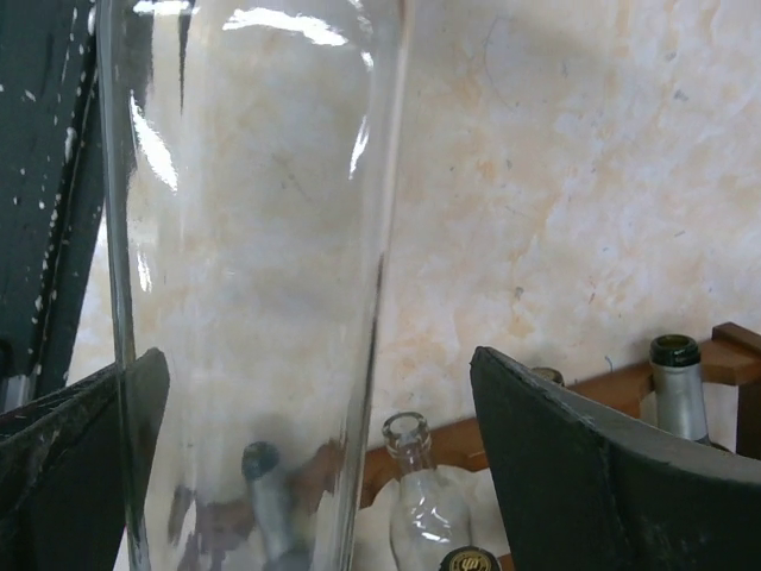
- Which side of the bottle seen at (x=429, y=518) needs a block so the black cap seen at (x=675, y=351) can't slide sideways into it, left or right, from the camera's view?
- right
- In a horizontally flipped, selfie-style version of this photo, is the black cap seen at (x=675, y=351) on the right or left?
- left
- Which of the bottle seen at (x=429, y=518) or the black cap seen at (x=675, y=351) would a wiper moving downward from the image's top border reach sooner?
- the black cap
